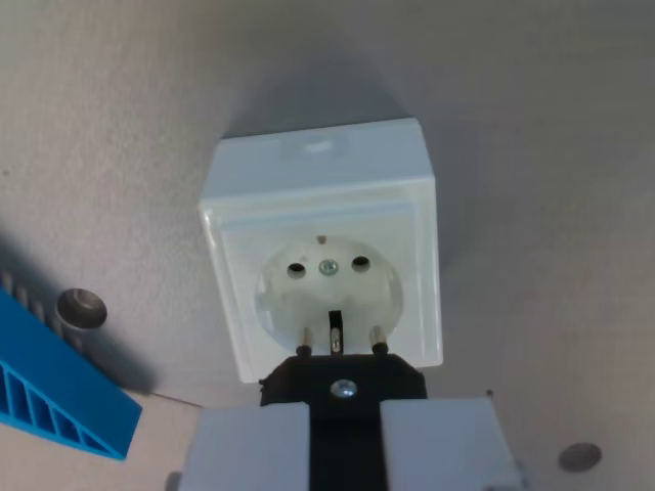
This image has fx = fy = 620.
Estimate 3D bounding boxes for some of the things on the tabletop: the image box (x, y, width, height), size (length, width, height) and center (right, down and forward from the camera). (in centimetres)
- white power socket: [200, 119, 242, 264]; [5.8, 5.6, 5.0]; [0.1, -0.1, 18.4] cm

